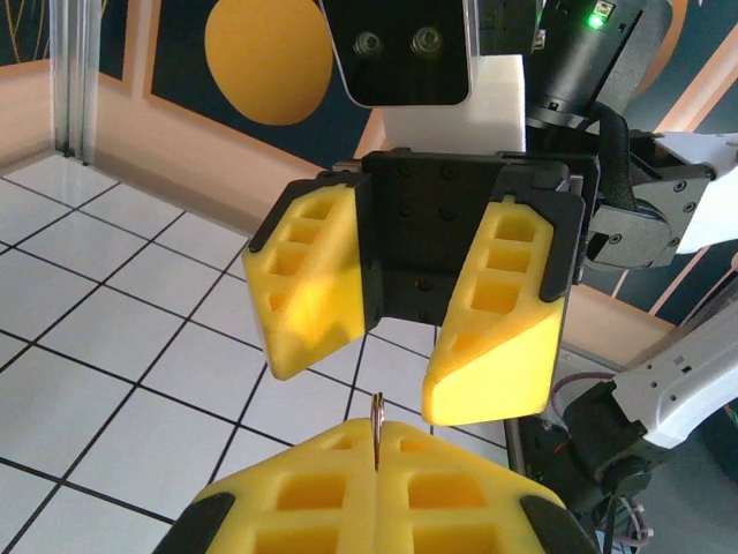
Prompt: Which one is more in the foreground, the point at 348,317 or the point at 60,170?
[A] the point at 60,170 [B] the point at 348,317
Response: B

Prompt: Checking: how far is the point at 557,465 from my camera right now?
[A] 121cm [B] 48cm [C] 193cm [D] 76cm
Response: B

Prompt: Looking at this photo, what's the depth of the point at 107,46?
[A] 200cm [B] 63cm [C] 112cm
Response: B

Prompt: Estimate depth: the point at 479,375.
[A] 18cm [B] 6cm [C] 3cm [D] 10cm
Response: D

